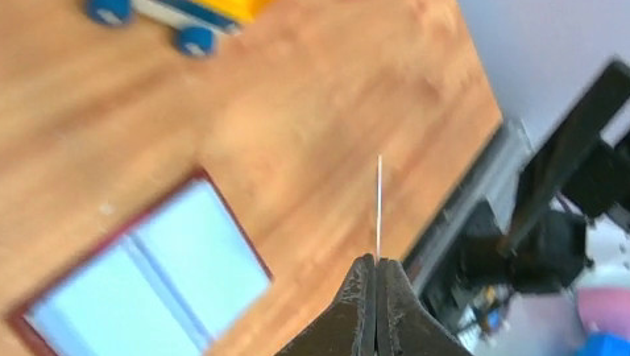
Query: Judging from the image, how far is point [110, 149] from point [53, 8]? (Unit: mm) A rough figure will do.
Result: approximately 91 mm
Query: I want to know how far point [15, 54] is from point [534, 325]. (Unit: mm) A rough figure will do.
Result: approximately 720 mm
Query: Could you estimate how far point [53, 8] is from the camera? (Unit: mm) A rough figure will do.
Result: approximately 371 mm
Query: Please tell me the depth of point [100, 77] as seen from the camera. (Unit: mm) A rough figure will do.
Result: approximately 385 mm
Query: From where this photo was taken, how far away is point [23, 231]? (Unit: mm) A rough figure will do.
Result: approximately 335 mm
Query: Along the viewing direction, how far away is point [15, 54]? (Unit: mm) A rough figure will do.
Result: approximately 350 mm
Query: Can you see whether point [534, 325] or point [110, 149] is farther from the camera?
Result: point [534, 325]
